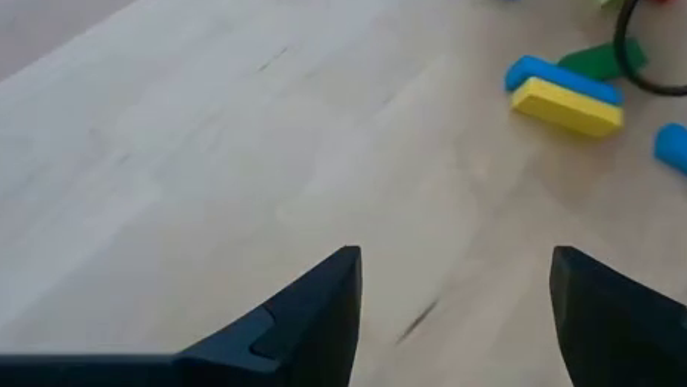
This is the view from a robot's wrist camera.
pixel (110,258) depth	0.242m
farther from camera (pixel (391,144) vs pixel (80,160))	pixel (391,144)
real distance pixel (110,258) to pixel (434,208)	0.172m
